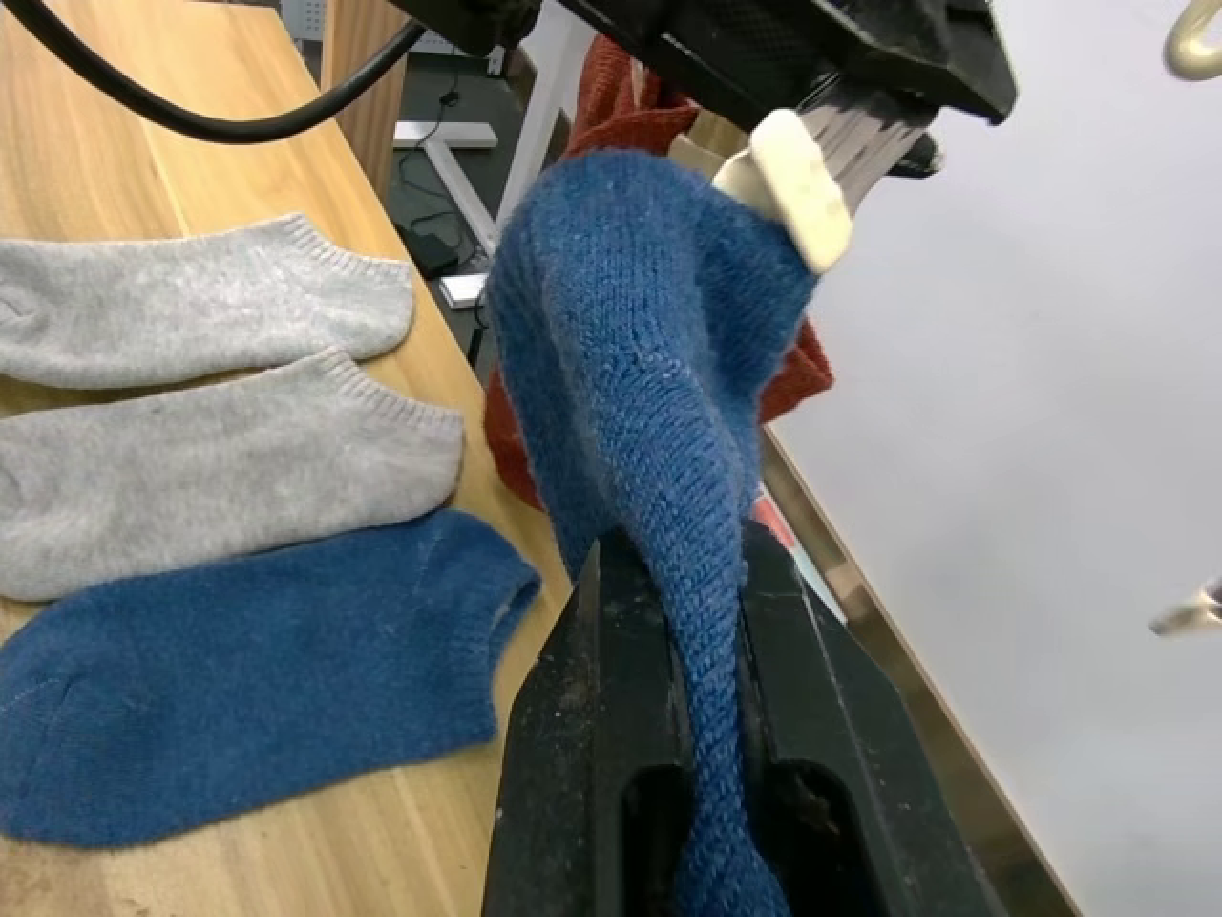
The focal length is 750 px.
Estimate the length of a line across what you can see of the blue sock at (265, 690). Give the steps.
Actual size ≈ 8.3 cm
Endpoints: (237, 559), (288, 793)
Apparent size = √((288 - 237)² + (793 - 559)²) = 239 px
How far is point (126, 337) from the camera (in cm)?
30.3
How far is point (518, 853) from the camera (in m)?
0.056
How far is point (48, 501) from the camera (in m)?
0.251
